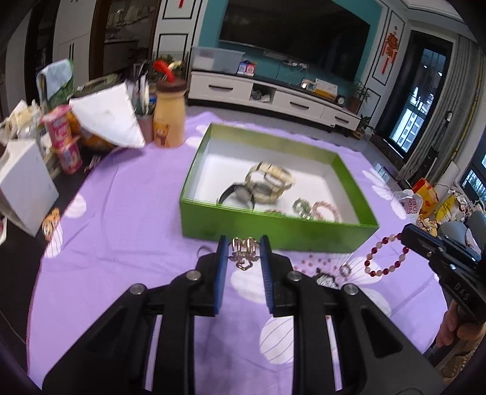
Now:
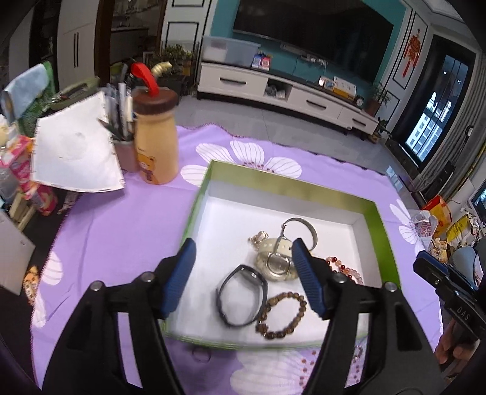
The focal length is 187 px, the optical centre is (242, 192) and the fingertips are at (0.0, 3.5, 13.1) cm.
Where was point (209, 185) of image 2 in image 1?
[209, 142]
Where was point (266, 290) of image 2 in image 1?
[253, 207]
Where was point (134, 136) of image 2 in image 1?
[152, 111]
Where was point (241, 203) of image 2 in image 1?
[233, 158]
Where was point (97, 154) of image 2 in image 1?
[124, 123]
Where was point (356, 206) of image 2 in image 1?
[323, 158]
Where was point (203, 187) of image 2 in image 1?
[204, 143]
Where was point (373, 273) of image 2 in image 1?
[347, 208]
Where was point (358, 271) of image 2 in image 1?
[333, 205]
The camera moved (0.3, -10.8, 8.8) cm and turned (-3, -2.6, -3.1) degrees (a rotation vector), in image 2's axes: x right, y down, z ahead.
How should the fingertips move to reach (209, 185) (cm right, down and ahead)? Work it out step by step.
Match in image 1: (209, 142)
Lens distortion: small
Without the rotation = (209, 142) rotated by (3, 2.6, 3.1) degrees = (220, 130)
Parallax in y = 130 - 185 = -55 px
Pixels from centre = 130 - 192 = -62 px
Depth = (focal length × move down - pixels from centre × move ahead) / parallax = (187 × (-10.8) - (-62) × 8.8) / (-55) = (-2019.6 - (-545.6)) / (-55) = -1474 / (-55) = 26.8 cm
Right of the camera ≈ -4.9 cm
Down from the camera ≈ -1.1 cm
From the fingertips = (right, down, depth) - fingertips = (-4.9, -1.1, 26.8) - (0.0, 3.5, 13.1) = (-4.9, -4.6, 13.7) cm
If I closed now, would that point be between the fingertips? no
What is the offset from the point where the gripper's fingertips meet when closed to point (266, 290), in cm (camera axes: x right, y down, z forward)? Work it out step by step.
Match in image 1: (253, 207)
Lens distortion: too large to triangulate
Depth by eye ≈ 18.4 cm
Right of the camera ≈ 2.6 cm
Down from the camera ≈ 10.8 cm
From the fingertips = (right, down, depth) - fingertips = (2.6, 10.8, 18.4) - (0.0, 3.5, 13.1) = (2.6, 7.3, 5.3) cm
If I closed now, would that point be between the fingertips? no
